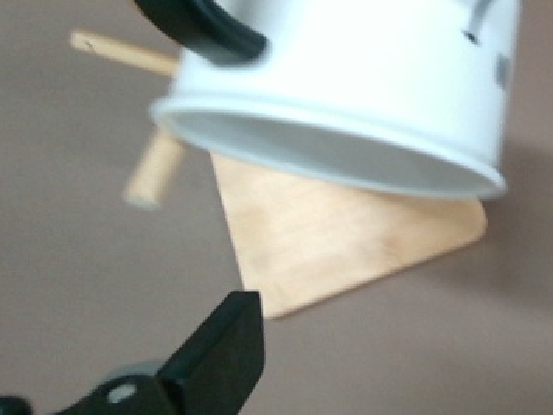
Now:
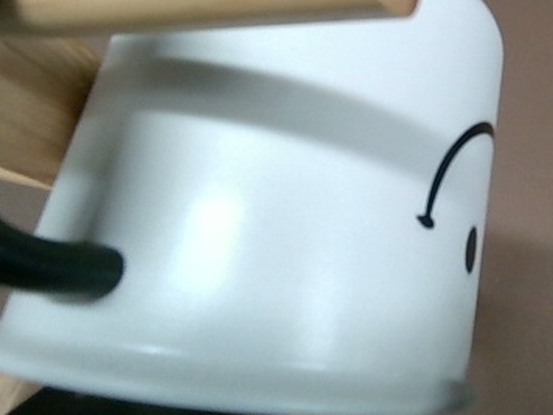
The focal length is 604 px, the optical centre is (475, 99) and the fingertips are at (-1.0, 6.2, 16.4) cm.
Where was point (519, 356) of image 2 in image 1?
[534, 251]
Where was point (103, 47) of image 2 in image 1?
out of view
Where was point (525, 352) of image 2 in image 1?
[539, 247]
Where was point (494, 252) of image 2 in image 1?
[513, 160]
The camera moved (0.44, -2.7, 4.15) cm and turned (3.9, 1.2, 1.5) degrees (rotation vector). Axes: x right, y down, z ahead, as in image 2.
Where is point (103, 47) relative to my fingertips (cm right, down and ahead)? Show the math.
Same point in image 1: out of view, so can't triangulate
Estimated depth ≈ 14.6 cm
Right of the camera = (x - centre x) · depth / focal length = (103 - 475) · 14.6 / 604 = -9.0 cm
Down from the camera = (y - centre y) · depth / focal length = (47 - 99) · 14.6 / 604 = -1.3 cm
From the fingertips = (right, down, depth) - fingertips = (-9.0, -1.3, 14.6) - (-1.0, 6.2, 16.4) = (-8.0, -7.5, -1.8) cm
Between the fingers? no
